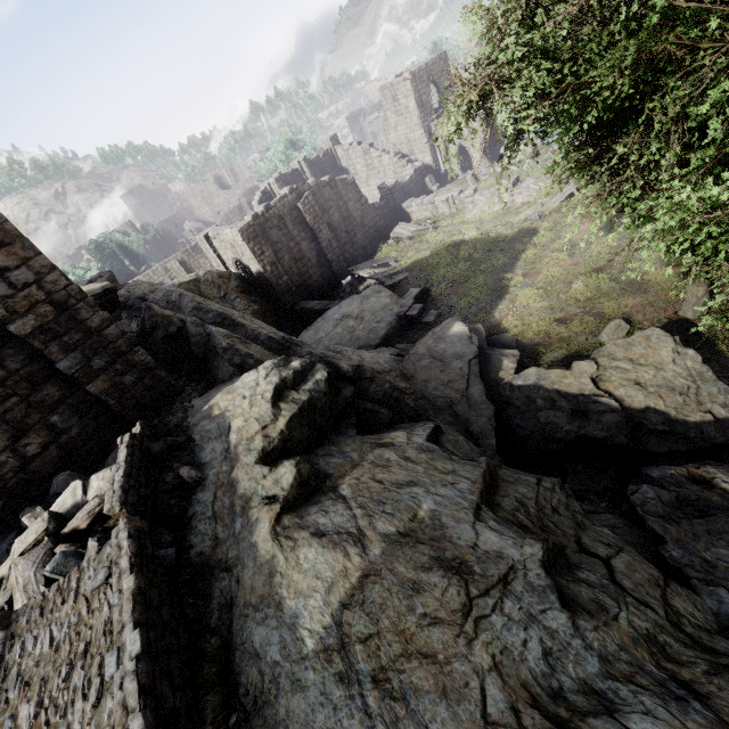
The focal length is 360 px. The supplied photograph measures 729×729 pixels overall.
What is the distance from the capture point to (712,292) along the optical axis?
1171 cm

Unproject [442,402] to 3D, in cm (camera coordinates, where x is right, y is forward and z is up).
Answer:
(231, 1080, -113)

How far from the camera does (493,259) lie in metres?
20.0

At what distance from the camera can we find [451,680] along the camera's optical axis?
3.07 meters

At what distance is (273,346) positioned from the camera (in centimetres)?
1178

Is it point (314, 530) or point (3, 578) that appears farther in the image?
point (3, 578)

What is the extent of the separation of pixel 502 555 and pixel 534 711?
1199 millimetres

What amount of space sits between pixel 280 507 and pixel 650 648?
13.7 ft

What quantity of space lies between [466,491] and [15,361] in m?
8.41

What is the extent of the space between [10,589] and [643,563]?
810 centimetres

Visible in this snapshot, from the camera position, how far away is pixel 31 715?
3.53 metres

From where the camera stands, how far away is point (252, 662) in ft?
12.6

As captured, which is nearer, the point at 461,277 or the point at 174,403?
the point at 174,403

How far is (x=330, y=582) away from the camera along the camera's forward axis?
3.99 m

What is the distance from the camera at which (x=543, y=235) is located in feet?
61.8

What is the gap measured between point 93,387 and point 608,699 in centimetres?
914

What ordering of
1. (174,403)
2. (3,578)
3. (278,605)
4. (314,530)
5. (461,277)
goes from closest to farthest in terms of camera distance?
(278,605)
(314,530)
(3,578)
(174,403)
(461,277)

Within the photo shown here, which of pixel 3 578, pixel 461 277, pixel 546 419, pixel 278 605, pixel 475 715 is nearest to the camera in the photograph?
pixel 475 715

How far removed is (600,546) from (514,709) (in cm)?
229

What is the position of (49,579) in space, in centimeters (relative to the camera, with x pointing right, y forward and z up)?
(-441, 511, -301)

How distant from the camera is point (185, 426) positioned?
781 cm

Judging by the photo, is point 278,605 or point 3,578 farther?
point 3,578

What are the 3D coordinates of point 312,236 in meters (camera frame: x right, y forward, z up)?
(-3.71, 26.08, 9.17)
